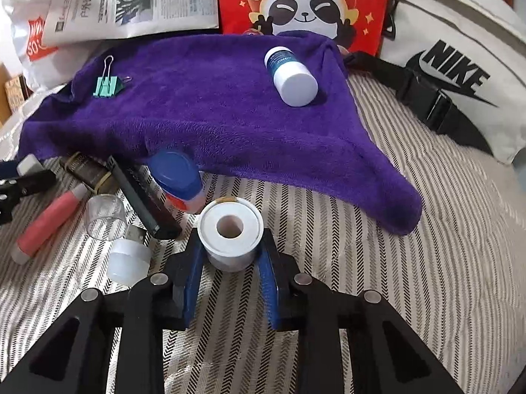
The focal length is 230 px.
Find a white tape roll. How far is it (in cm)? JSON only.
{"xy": [229, 225], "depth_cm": 10.7}
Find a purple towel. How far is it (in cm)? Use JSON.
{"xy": [202, 96], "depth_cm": 21.9}
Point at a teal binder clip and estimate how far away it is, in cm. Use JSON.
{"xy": [108, 86], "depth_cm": 23.9}
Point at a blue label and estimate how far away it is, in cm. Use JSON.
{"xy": [279, 57], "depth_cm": 20.1}
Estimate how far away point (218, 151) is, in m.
0.14
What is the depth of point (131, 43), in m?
0.29
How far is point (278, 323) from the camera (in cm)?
6.1
